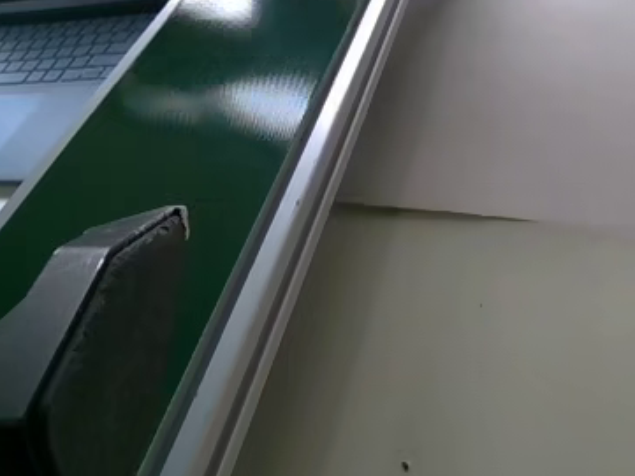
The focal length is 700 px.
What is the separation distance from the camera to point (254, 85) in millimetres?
209

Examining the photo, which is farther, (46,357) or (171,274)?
(171,274)

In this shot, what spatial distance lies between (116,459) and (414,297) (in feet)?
0.545

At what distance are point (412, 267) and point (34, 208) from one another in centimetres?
12.2

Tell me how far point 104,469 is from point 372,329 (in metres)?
0.161

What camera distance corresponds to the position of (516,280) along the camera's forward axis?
22.9cm

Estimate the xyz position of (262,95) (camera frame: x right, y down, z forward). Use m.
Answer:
(-0.016, -0.043, 0.205)

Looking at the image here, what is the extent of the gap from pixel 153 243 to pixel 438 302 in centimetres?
15.4

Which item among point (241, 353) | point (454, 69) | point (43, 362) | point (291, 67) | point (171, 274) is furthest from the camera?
point (454, 69)

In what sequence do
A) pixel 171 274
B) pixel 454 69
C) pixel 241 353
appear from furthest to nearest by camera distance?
pixel 454 69
pixel 241 353
pixel 171 274

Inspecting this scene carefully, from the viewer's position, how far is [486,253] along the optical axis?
0.786 ft

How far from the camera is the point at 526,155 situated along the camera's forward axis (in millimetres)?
267

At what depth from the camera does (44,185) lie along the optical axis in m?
0.200

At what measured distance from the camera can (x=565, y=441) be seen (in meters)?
0.188

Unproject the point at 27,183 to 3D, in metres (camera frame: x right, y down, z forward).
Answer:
(-0.084, -0.016, 0.204)

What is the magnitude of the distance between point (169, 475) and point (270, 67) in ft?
0.424

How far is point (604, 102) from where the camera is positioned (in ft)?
0.917

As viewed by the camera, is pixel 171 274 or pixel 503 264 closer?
pixel 171 274

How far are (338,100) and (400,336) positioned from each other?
78 mm

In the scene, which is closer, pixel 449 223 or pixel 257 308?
pixel 257 308

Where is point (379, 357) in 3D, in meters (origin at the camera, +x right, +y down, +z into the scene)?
(0.020, 0.038, 0.220)

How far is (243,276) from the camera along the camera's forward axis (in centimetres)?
16.0

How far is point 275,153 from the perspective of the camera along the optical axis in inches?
7.29
